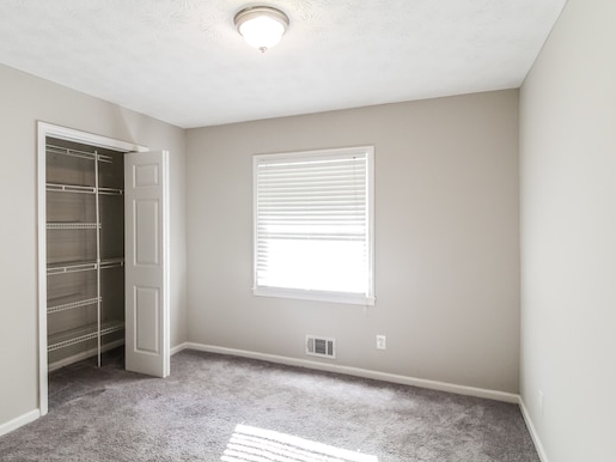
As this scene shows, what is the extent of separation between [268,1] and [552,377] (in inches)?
98.0

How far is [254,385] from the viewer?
3.45m

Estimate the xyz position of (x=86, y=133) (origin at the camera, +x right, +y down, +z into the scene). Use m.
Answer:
(-1.84, -0.81, 3.22)

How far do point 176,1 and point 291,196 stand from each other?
2246 millimetres

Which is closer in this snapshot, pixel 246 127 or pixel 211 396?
pixel 211 396

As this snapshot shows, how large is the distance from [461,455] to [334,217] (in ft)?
7.03

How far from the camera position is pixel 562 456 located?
2032mm

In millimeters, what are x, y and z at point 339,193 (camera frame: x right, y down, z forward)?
(288, -355, 3805)

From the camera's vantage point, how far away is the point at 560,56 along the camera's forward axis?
84.8 inches

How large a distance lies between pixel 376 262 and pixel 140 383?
7.78 ft

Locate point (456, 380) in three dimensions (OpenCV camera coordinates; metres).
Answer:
(1.25, 1.26, 3.42)

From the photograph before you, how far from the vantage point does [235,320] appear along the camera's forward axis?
4.24 metres

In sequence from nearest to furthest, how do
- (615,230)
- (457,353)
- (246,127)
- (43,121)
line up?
(615,230), (43,121), (457,353), (246,127)

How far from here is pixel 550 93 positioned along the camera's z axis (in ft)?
7.63

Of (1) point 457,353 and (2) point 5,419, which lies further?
(1) point 457,353

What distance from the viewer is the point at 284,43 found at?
8.04 feet

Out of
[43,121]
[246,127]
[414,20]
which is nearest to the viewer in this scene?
[414,20]

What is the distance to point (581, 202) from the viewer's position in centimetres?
179

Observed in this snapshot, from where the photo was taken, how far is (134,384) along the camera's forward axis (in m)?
3.39

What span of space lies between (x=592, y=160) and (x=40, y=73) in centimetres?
338

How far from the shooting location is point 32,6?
77.2 inches

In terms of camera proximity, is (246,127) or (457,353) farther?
(246,127)

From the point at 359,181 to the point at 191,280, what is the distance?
2.19m
